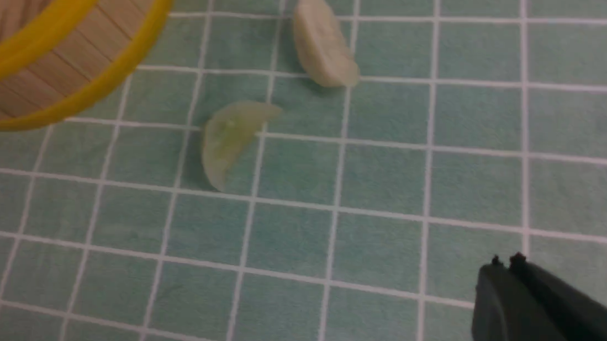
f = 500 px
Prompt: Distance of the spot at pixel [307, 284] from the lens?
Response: approximately 26.4 cm

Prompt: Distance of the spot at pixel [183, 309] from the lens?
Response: approximately 27.3 cm

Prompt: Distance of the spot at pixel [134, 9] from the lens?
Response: approximately 30.8 cm

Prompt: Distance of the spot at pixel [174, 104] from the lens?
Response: approximately 31.8 cm

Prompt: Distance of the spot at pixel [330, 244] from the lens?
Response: approximately 26.8 cm

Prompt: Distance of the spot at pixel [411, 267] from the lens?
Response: approximately 25.5 cm

